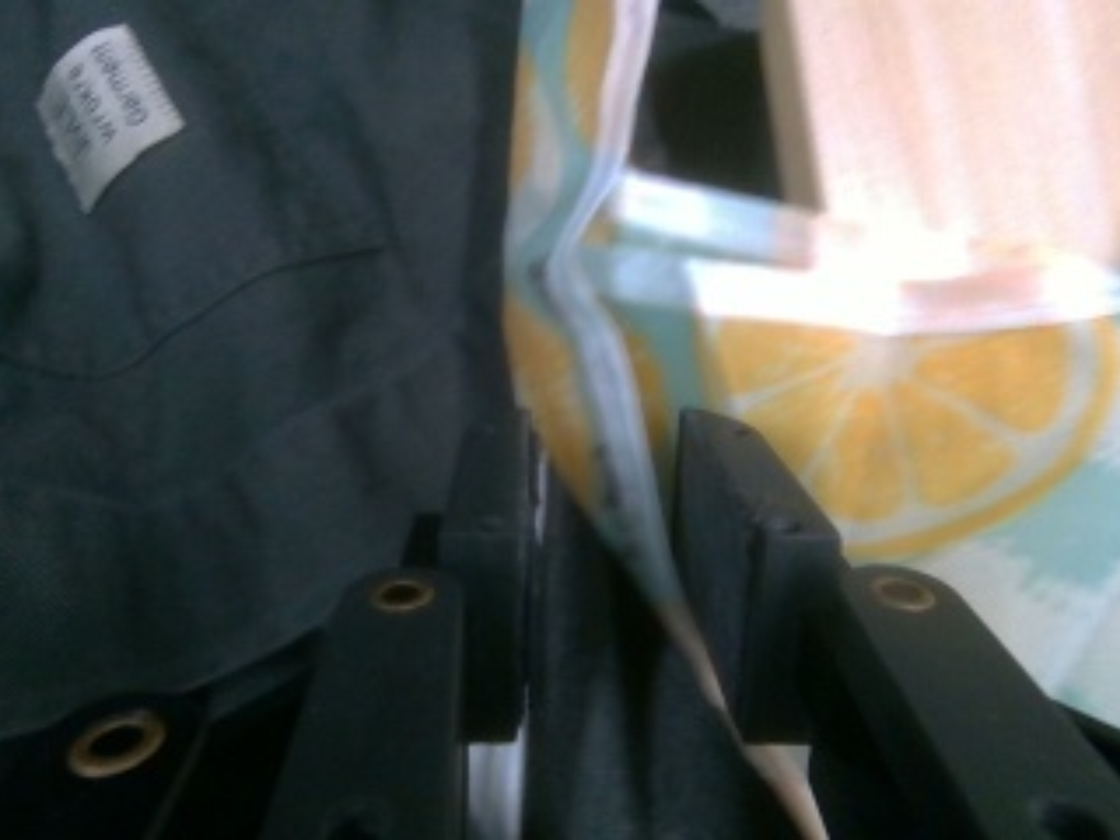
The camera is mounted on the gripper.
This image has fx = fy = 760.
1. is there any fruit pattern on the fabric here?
yes, citrus slices
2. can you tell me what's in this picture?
a black gripper has its jaws on either side of the edge of a citrus-print fabric, with dark cloth that has a small tag on the left and a pale wooden-looking piece at the top right.
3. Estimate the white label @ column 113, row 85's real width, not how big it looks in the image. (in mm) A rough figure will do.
Close to 25 mm.
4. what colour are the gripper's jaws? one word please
black
